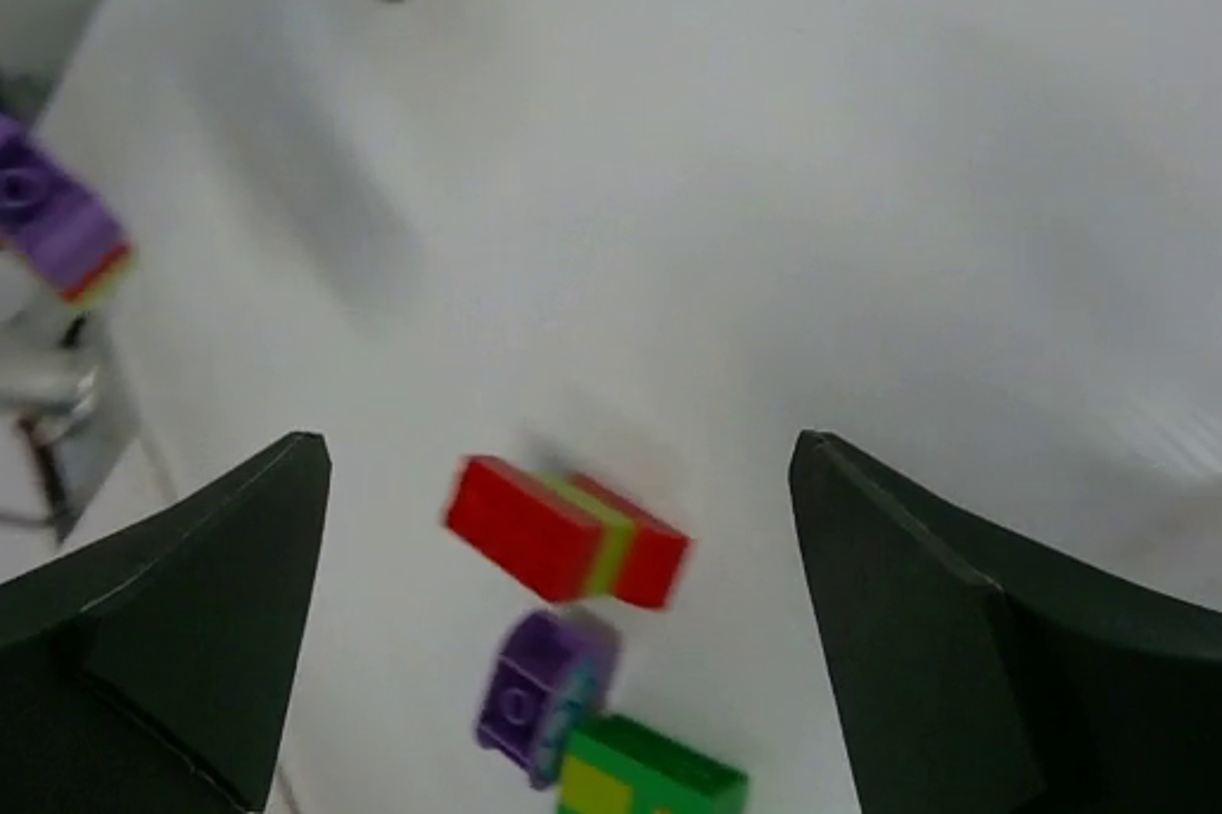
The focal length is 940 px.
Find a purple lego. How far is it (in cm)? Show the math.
Pixel: (554, 668)
Endpoints: (522, 766), (572, 618)
Apparent span = √((572 - 522)² + (766 - 618)²) = 156 px
Physical span ≈ 5.9 cm
Distance from the camera = focal length · physical span / apparent span = 940 · 5.9 / 156 = 35.6 cm
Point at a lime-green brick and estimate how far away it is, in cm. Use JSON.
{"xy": [682, 803], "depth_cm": 33.0}
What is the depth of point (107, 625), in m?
0.08
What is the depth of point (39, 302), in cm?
72.0
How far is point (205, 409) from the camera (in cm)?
59.2
